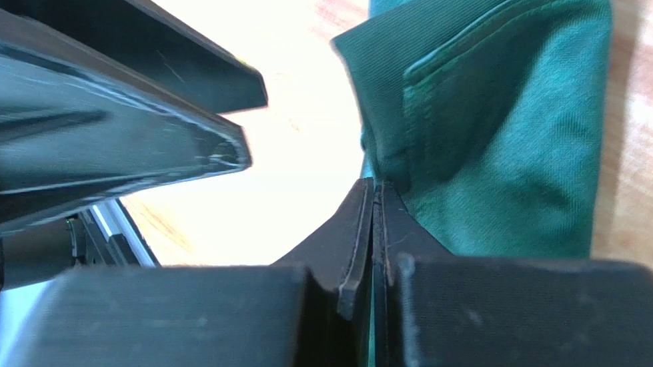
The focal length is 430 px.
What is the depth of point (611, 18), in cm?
13.0
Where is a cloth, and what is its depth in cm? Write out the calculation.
Pixel: (474, 56)
Edges: (350, 73), (603, 93)
Apparent size = √((603 - 350)² + (93 - 73)²) = 254 px
Physical size ≈ 8.0 cm
Depth = focal length × physical size / apparent size = 430 × 8.0 / 254 = 13.5 cm
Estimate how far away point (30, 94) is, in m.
0.095
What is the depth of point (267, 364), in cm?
3.0
